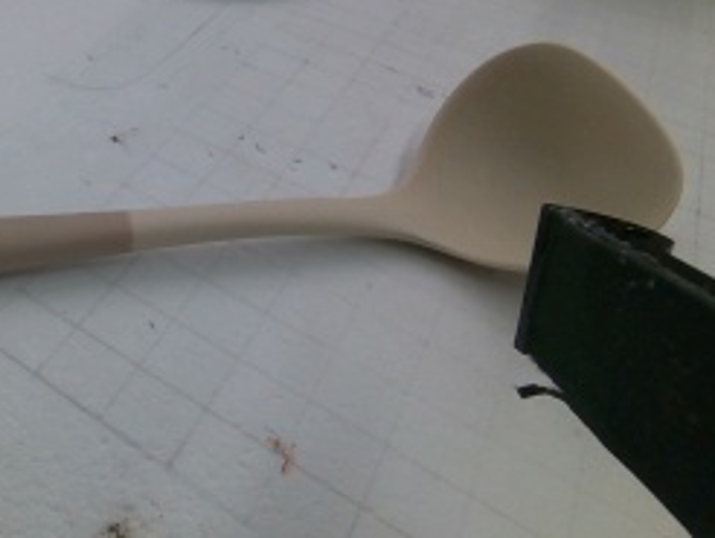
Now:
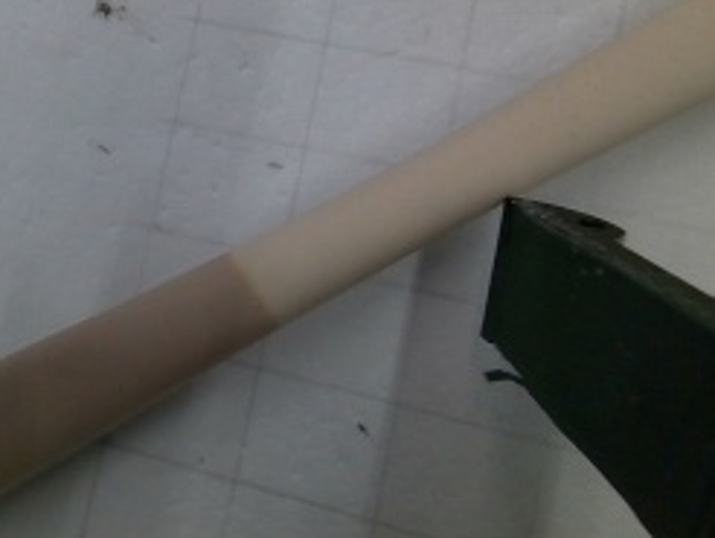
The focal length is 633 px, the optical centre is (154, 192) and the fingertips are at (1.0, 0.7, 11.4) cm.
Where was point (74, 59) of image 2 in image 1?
[91, 149]
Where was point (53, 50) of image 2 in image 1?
[84, 144]
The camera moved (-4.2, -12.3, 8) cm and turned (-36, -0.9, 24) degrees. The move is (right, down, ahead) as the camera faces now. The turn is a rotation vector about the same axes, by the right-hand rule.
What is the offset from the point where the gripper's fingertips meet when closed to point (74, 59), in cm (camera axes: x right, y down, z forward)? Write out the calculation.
Same point in image 1: (91, 149)
Lens distortion: small
Without the rotation = (91, 149) rotated by (36, 0.9, -24) degrees = (-30, -279)
Disparity in y = -279 - 59 = -338 px
Pixels from centre = -279 - 192 = -471 px
Depth = (focal length × move down - pixels from centre × move ahead) / disparity = (633 × (-12.3) - (-471) × 8) / (-338) = (-7785.9 - (-3768)) / (-338) = -4017.9 / (-338) = 11.9 cm
Right of the camera = (x - centre x) × depth / focal length = (74 - 154) × 11.9 / 633 = -1.5 cm
Down from the camera = (y - centre y) × depth / focal length = (59 - 192) × 11.9 / 633 = -2.5 cm
Offset = (right, down, depth) - fingertips = (-1.5, -2.5, 11.9) - (1.0, 0.7, 11.4) = (-2.5, -3.2, 0.5) cm
If I closed now, would that point be between the fingertips? no
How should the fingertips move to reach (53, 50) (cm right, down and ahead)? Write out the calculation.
Same point in image 1: (84, 144)
Lens distortion: small
Without the rotation = (84, 144) rotated by (36, 0.9, -24) degrees = (-41, -282)
Disparity in y = -282 - 50 = -332 px
Pixels from centre = -282 - 192 = -474 px
Depth = (focal length × move down - pixels from centre × move ahead) / disparity = (633 × (-12.3) - (-474) × 8) / (-332) = (-7785.9 - (-3792)) / (-332) = -3993.9 / (-332) = 12.0 cm
Right of the camera = (x - centre x) × depth / focal length = (53 - 154) × 12.0 / 633 = -1.9 cm
Down from the camera = (y - centre y) × depth / focal length = (50 - 192) × 12.0 / 633 = -2.7 cm
Offset = (right, down, depth) - fingertips = (-1.9, -2.7, 12.0) - (1.0, 0.7, 11.4) = (-2.9, -3.4, 0.6) cm
If I closed now, would that point be between the fingertips? no
